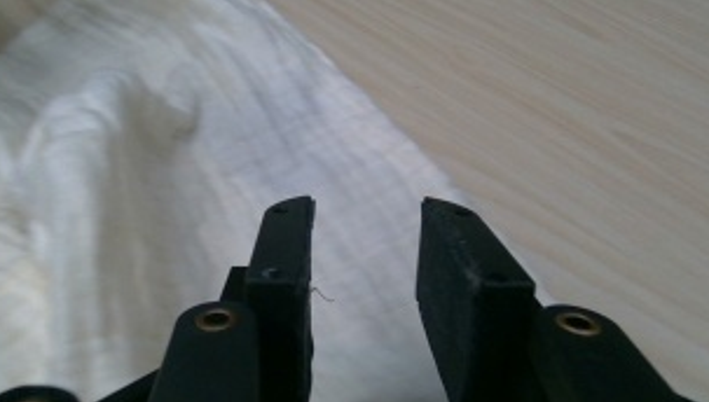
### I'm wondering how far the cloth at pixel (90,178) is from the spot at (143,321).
Approximately 5.4 centimetres.

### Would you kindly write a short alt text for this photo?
Open black gripper over white cloth

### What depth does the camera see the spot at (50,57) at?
Approximately 24.5 centimetres.

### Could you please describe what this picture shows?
A black two-fingered gripper is held open above a crumpled white cloth lying on a pale surface with a wood-like grain.

